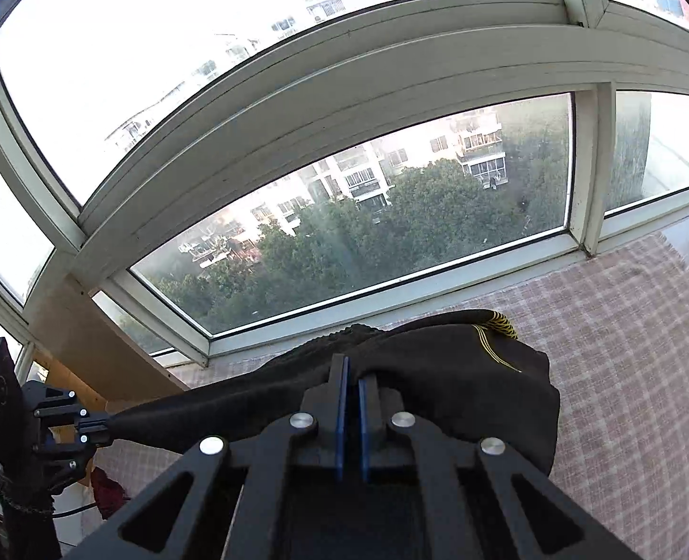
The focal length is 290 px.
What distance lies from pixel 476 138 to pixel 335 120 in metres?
0.225

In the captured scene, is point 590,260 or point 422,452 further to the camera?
point 590,260

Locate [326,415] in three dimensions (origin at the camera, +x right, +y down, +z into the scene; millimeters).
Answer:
(-6, 42, 84)

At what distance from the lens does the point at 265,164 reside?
1.109 ft

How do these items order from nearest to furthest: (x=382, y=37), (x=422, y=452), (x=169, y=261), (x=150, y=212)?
1. (x=422, y=452)
2. (x=382, y=37)
3. (x=150, y=212)
4. (x=169, y=261)

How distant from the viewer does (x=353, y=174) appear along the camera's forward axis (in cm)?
42.3

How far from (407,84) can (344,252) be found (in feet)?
1.068

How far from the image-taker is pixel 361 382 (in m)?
0.106

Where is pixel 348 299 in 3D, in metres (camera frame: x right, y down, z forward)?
(0.008, 0.041, 0.599)

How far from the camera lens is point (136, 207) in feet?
1.108

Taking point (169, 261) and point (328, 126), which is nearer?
point (328, 126)

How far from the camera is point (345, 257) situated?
54.7 centimetres

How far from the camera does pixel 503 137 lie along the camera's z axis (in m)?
0.372

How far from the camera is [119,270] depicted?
1.513 ft

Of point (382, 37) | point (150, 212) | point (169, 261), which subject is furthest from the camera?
point (169, 261)

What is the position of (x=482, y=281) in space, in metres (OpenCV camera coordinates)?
(0.252, 0.001, 0.498)

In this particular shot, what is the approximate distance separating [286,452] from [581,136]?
546mm

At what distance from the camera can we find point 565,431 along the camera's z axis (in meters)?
0.276

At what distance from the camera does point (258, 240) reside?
1.653ft

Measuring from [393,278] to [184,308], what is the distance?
486 millimetres

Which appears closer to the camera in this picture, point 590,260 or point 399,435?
point 399,435

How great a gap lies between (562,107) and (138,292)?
0.854 m

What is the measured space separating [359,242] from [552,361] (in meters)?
0.383
